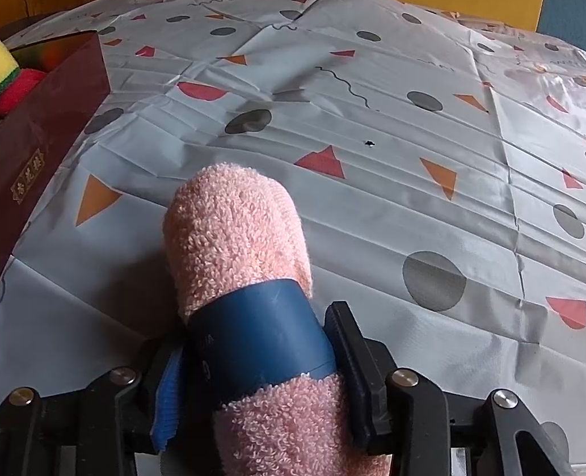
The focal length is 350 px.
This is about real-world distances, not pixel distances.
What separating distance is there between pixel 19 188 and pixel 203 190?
0.365 feet

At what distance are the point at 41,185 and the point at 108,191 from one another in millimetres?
45

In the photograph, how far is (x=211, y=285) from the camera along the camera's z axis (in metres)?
0.093

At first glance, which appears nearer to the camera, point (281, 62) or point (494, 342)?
point (494, 342)

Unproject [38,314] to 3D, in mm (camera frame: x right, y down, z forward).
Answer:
(-103, 33, 113)

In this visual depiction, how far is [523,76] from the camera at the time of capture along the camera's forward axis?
1.207 ft

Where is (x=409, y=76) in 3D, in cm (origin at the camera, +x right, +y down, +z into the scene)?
(10.9, -14.5, 28.2)

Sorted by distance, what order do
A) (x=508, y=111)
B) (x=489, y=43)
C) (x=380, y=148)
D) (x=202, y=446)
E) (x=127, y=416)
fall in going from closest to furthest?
1. (x=127, y=416)
2. (x=202, y=446)
3. (x=380, y=148)
4. (x=508, y=111)
5. (x=489, y=43)

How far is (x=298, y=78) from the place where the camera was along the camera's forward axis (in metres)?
0.255

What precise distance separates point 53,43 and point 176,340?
0.873 ft

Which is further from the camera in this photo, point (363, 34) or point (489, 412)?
point (363, 34)

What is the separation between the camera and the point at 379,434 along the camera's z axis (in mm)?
67

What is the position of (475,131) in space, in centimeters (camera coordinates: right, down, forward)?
(14.2, -7.9, 23.4)

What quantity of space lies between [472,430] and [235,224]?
86 millimetres

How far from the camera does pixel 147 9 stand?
392 millimetres

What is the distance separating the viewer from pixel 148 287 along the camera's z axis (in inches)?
5.02

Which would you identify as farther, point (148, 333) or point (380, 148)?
point (380, 148)

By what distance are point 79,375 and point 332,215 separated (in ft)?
0.416

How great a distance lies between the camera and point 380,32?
1.255 ft

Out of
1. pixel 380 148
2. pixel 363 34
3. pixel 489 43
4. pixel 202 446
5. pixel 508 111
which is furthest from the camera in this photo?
pixel 489 43

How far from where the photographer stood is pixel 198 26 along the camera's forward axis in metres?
0.334

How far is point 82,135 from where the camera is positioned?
0.631ft

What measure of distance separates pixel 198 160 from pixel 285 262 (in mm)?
103
